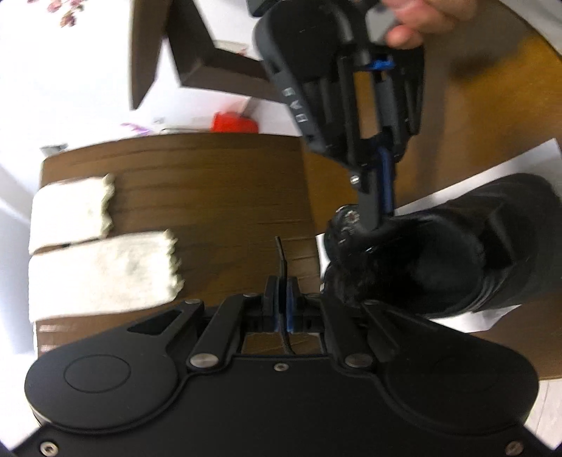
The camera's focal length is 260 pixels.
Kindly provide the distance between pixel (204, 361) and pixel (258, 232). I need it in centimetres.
34.8 centimeters
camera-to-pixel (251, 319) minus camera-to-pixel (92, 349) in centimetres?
4.6 centimeters
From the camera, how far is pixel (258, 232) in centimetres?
40.4 centimeters
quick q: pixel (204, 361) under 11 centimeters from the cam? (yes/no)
yes
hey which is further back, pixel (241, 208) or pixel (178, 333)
pixel (241, 208)
